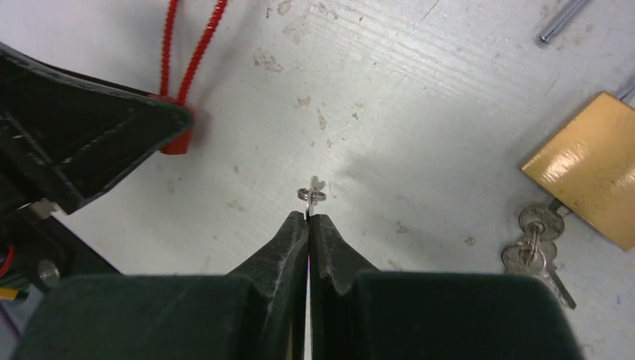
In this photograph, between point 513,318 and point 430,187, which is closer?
point 513,318

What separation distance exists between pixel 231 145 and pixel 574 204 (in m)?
0.193

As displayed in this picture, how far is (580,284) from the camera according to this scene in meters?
0.163

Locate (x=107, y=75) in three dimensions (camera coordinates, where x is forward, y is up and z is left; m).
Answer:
(0.251, 0.081, 0.162)

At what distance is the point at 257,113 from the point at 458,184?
128 mm

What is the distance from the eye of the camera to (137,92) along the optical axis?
212mm

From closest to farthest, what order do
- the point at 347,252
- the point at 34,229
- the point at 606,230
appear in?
the point at 347,252 → the point at 606,230 → the point at 34,229

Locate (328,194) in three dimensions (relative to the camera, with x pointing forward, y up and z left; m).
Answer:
(0.203, -0.009, -0.008)

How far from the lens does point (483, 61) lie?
159 mm

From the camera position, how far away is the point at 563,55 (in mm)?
147

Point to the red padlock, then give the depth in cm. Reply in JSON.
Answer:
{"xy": [178, 139], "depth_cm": 21.3}

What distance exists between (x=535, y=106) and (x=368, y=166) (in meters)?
0.087

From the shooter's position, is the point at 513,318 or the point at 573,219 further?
the point at 573,219

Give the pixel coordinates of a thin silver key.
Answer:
(311,193)

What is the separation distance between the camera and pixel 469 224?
177 mm

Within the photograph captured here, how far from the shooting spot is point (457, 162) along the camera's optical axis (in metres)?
0.173

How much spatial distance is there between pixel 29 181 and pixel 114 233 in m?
0.154

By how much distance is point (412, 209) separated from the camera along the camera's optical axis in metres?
0.186

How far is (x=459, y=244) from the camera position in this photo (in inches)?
7.11
